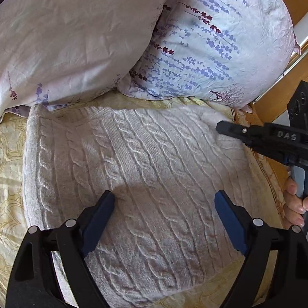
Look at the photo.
- Is the point at [82, 142] less than 10 inches from the camera? Yes or no?
- yes
- Tell me the distance from the viewpoint to the point at [114, 117].
- 6.6 inches
- Camera distance of the point at [57, 61]?
- 4.1 inches
- Please tell me the depth of the point at [198, 102] as seen from the camera.
- 12.5 inches
